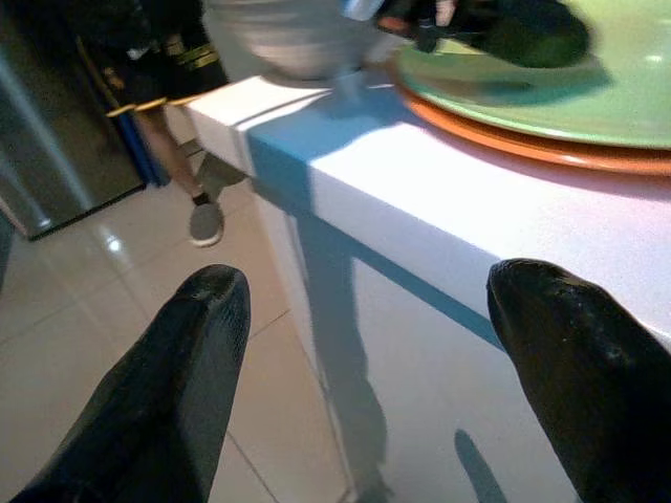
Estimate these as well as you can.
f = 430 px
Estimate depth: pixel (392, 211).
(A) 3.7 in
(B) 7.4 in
(B)
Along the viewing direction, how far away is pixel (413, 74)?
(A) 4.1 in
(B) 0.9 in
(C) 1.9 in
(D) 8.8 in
(D)
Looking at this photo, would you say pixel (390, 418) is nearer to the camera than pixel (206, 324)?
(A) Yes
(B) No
(B)
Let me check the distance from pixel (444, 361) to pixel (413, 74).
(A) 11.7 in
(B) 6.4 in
(B)
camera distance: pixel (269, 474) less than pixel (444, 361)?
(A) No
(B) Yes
(A)
